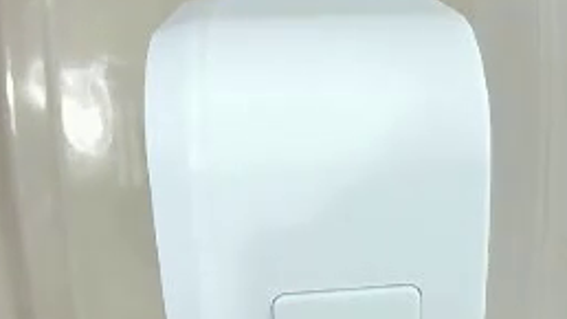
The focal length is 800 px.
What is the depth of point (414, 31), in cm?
11.0
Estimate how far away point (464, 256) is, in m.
0.11
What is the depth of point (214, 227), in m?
0.11
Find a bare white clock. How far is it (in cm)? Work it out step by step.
Position in the image: (319, 284)
Edge pixels: (165, 317), (484, 317)
Size in the image = 484 - 165 = 319 px
Physical size ~ 4.6 cm
Depth = focal length * physical size / size in the image = 800 * 4.6 / 319 = 11.5 cm
